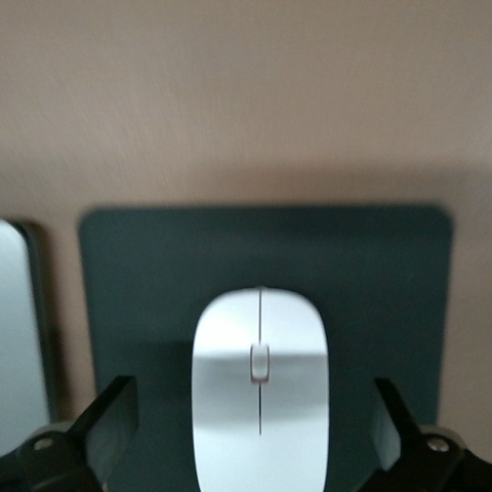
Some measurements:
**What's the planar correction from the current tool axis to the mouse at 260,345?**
right by 0.003m, up by 0.021m

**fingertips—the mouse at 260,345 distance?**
0.022m

